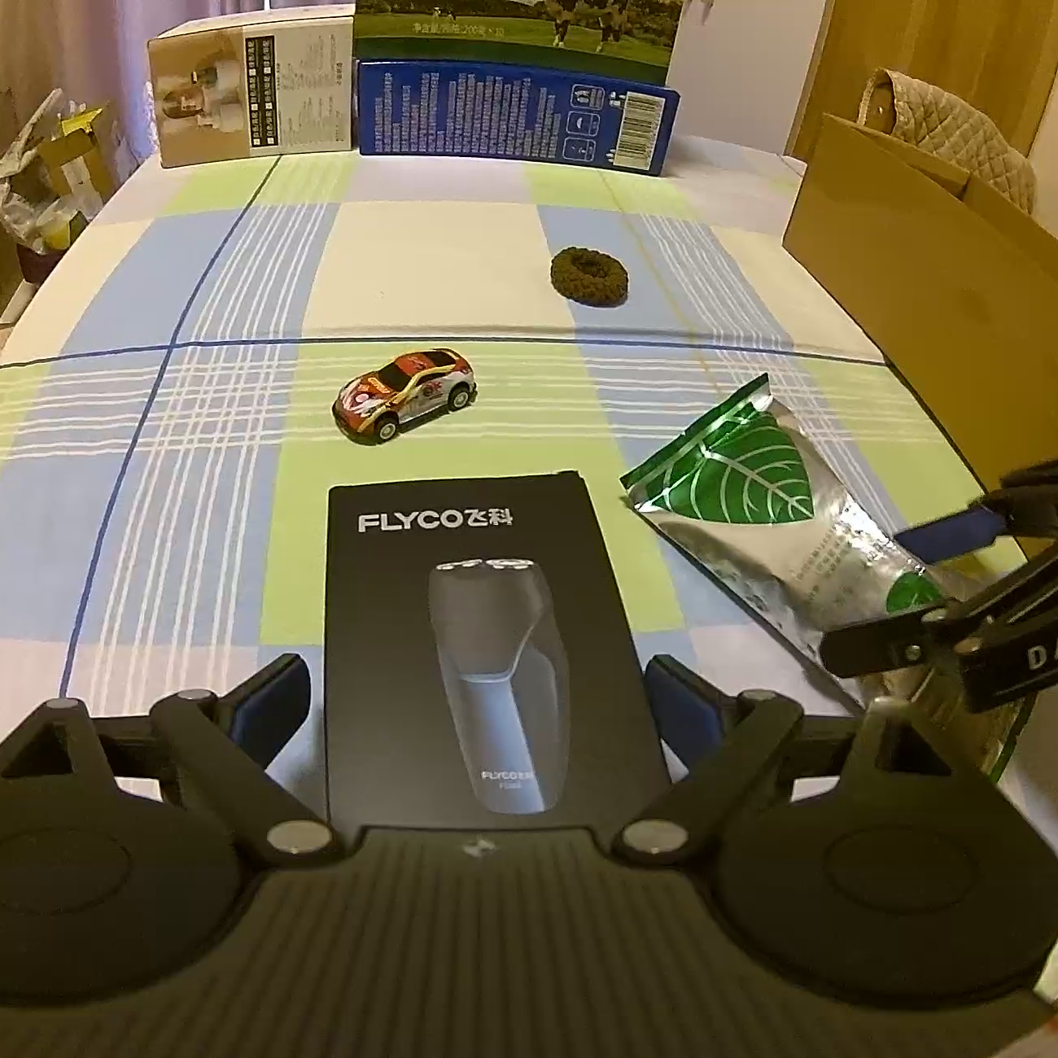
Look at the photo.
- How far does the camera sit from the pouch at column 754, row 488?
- I'd estimate 20.5 cm.
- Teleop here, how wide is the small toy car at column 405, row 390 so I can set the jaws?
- Looks like 2.9 cm.
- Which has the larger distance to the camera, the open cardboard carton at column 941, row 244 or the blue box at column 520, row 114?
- I'd go with the blue box.
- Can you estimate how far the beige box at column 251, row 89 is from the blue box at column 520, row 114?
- Somewhere around 23.4 cm.
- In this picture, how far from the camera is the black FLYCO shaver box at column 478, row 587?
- Estimated at 14.5 cm.
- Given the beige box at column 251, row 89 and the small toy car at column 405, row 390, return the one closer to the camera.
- That would be the small toy car.
